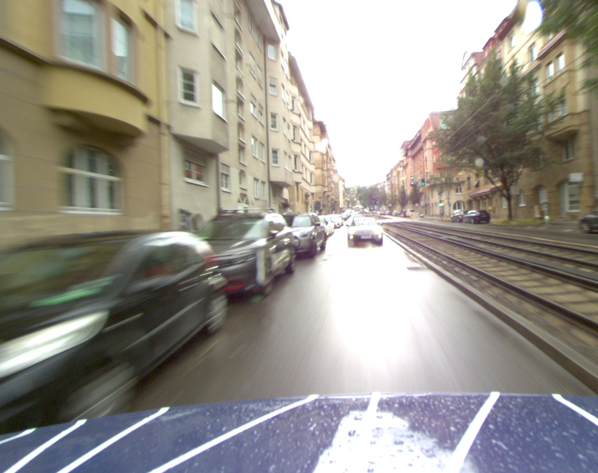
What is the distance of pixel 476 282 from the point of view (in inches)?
288

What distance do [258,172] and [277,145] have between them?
4161 mm

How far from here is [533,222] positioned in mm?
23813

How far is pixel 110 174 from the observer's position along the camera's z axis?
1118 cm

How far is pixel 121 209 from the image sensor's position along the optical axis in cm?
1103

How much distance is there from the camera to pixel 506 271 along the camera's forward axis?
8518 mm

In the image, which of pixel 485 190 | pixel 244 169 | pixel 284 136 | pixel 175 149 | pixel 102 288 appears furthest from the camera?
pixel 485 190

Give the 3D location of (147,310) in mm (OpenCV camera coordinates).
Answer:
(-1194, 607, 3353)

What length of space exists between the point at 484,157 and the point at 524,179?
8.39 metres

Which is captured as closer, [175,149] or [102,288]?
[102,288]

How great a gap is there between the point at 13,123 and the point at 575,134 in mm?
29817

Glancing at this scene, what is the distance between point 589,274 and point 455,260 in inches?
164

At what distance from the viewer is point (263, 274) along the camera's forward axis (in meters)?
6.93

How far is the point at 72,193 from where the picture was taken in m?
9.52

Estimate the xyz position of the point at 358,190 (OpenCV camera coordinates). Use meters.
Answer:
(11.64, -8.67, 65.38)

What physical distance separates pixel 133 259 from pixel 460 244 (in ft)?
47.1

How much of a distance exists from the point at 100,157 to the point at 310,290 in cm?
659

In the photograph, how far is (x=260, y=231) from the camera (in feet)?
28.5

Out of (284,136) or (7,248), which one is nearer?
(7,248)

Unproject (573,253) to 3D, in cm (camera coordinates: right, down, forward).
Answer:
(909, 62, 1007)

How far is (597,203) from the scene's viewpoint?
819 inches

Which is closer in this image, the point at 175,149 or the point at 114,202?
the point at 114,202

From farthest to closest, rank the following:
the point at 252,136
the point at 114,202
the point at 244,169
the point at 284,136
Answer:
the point at 284,136
the point at 252,136
the point at 244,169
the point at 114,202
